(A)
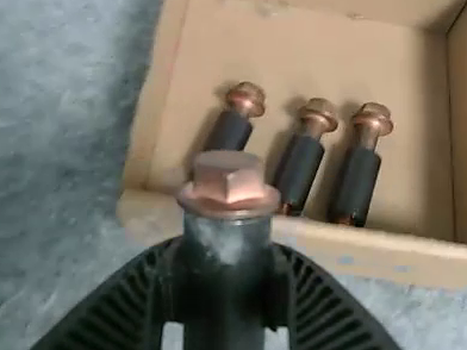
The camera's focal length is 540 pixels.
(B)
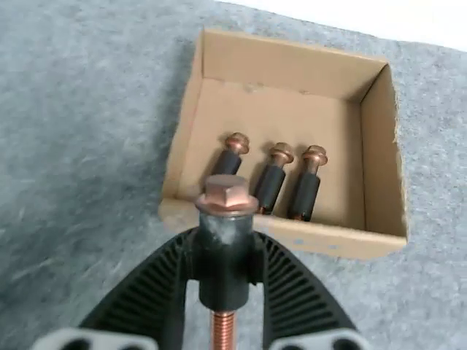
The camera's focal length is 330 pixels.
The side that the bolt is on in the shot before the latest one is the right.
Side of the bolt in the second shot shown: right.
